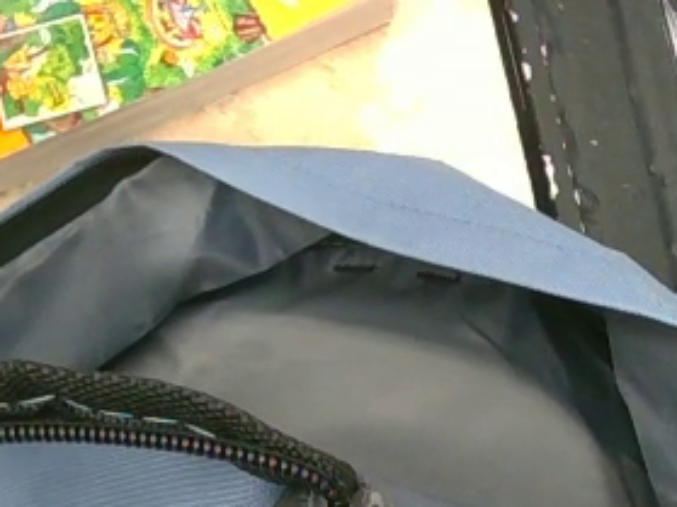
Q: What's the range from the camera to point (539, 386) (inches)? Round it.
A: 14
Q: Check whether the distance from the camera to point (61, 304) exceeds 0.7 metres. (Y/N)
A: N
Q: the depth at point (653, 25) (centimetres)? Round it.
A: 38
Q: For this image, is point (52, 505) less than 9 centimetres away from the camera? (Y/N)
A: N
